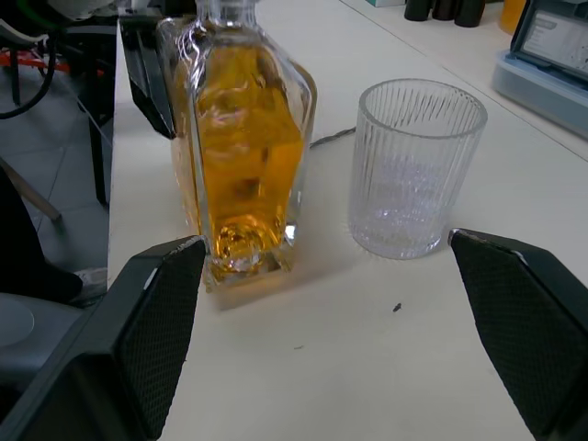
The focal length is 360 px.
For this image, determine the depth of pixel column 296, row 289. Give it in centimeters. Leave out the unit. 22.2
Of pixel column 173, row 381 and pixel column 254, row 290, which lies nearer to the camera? pixel column 173, row 381
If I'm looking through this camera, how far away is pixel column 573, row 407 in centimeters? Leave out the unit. 6.3
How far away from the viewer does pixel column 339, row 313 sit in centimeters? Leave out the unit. 20.9
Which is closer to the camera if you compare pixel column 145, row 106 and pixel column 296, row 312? pixel column 145, row 106
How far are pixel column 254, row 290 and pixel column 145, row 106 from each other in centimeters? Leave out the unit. 12.0
